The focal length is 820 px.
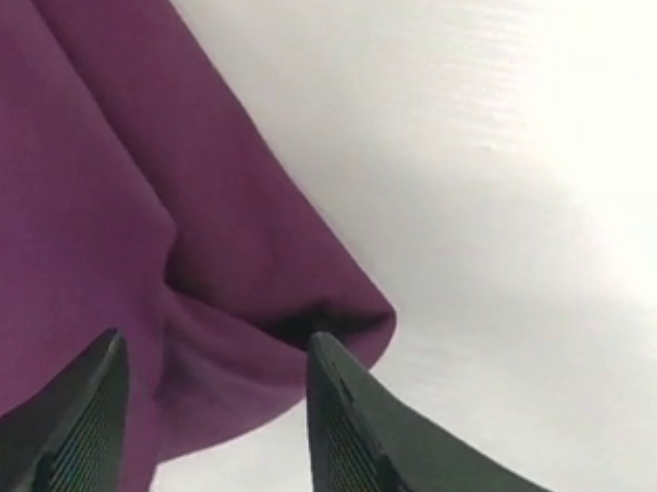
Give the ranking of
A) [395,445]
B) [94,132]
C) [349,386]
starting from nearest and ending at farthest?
1. [395,445]
2. [349,386]
3. [94,132]

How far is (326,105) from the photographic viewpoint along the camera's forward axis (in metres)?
0.224

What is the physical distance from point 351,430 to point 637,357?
14.4 centimetres

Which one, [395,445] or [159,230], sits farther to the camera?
[159,230]

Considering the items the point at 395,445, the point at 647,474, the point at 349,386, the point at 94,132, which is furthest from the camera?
the point at 647,474

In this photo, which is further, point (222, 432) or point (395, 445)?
point (222, 432)

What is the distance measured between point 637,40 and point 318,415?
0.125 meters

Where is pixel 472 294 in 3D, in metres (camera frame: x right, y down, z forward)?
(0.039, 0.013, 0.230)

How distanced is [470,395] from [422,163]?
0.068 meters

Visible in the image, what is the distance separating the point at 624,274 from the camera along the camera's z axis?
22.0 cm

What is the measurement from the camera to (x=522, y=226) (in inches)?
8.74

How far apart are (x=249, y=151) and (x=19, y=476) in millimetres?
149

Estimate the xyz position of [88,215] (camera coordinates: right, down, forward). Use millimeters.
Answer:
(-65, -8, 214)

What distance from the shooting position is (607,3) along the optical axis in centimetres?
20.3

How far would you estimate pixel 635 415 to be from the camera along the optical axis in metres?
0.230

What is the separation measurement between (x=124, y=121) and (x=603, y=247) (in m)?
0.129

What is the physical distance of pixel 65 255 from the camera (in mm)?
217

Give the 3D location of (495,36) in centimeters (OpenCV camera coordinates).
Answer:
(4.1, -5.2, 21.0)

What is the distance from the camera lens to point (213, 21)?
0.736 ft

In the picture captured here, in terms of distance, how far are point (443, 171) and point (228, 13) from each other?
0.239ft

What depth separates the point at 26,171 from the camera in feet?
0.699

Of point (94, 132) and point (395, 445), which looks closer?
point (395, 445)

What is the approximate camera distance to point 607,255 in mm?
220
